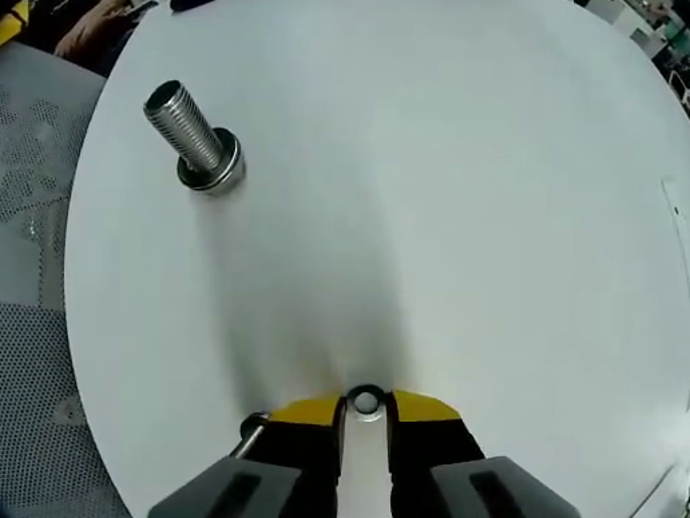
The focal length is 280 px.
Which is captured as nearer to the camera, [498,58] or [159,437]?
[159,437]

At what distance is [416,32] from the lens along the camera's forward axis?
17.4 centimetres

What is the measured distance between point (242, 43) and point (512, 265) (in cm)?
25.6

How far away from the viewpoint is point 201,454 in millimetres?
112

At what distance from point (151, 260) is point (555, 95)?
0.33 metres

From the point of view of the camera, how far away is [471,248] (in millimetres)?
135

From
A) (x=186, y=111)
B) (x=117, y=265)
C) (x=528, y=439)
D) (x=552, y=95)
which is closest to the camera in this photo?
(x=186, y=111)

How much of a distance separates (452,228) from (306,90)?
0.12 metres

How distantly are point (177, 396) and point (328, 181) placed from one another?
14.1 centimetres

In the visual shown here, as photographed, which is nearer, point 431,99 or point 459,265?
point 459,265

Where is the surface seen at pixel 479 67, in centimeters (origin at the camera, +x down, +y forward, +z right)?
(-15.2, 16.6, 10.4)

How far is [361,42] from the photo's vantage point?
16.9 centimetres

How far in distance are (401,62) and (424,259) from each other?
0.474 feet

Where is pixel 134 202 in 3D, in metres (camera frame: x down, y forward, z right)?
(-0.037, 0.142, -0.135)

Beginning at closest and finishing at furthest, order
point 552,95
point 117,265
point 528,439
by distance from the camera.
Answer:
point 528,439 → point 117,265 → point 552,95

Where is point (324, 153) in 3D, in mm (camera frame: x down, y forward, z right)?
(-57, 146, -11)

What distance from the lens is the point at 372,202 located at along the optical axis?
14.0cm

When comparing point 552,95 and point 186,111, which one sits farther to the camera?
point 552,95

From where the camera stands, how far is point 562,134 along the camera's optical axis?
155mm

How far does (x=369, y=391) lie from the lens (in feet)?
0.39

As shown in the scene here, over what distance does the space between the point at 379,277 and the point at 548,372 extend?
11.5 centimetres

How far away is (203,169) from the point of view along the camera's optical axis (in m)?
0.12

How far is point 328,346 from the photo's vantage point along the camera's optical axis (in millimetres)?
126
